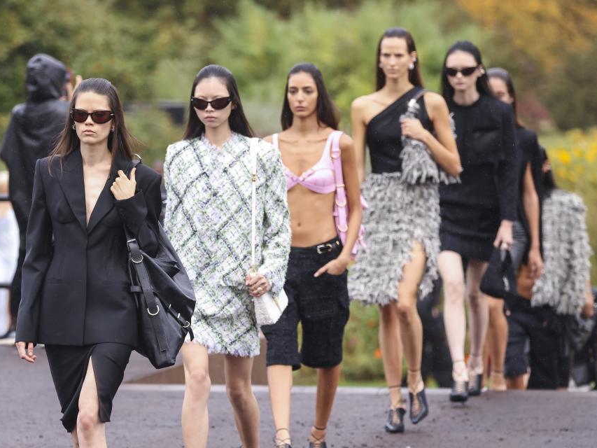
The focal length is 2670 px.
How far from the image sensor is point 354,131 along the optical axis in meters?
16.1

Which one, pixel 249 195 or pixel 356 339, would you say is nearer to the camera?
pixel 249 195

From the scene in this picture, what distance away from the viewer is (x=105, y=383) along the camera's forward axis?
10.4m

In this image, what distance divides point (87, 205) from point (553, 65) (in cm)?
6609

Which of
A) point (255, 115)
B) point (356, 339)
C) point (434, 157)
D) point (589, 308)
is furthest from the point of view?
point (255, 115)

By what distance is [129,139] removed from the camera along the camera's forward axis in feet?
36.3

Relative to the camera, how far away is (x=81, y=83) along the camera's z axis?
1096cm

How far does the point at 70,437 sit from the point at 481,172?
3.78 meters

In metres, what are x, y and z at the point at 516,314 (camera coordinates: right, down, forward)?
(1.78, 0.74, 21.82)

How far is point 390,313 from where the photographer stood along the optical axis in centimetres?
1595

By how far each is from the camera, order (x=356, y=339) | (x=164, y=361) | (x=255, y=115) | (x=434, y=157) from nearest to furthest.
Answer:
1. (x=164, y=361)
2. (x=434, y=157)
3. (x=356, y=339)
4. (x=255, y=115)

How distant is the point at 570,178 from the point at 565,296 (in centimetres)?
1262

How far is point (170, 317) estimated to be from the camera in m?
10.8

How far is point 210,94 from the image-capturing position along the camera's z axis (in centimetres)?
1261

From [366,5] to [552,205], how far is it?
167 feet

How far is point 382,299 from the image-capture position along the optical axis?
15725 mm

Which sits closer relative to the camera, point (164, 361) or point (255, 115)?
point (164, 361)

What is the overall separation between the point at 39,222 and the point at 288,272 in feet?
11.7

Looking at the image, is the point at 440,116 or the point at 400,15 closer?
the point at 440,116

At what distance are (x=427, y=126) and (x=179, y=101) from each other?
48.6 meters

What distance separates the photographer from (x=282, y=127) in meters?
14.9

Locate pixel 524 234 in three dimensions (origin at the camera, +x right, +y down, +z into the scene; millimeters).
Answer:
(1676, 75, 19793)

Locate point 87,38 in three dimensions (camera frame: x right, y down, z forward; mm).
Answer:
(-4204, -3695, 53104)
